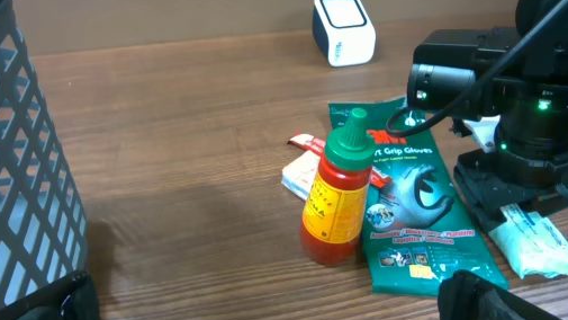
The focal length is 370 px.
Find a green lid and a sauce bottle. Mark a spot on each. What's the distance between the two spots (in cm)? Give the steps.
Green lid: pixel (349, 143), depth ~ 28.8 cm
Sauce bottle: pixel (334, 209), depth ~ 32.2 cm
Gap across the image ~ 5.6 cm
Depth gap = 32.2 - 28.8 = 3.4 cm
Distance = sqrt(gap across the image**2 + depth gap**2) = sqrt(5.6**2 + 3.4**2) = 6.6 cm
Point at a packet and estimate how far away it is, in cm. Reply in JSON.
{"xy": [424, 243], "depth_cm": 38.5}
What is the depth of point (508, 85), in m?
0.27
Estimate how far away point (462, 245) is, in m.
0.39
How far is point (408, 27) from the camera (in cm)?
77.8
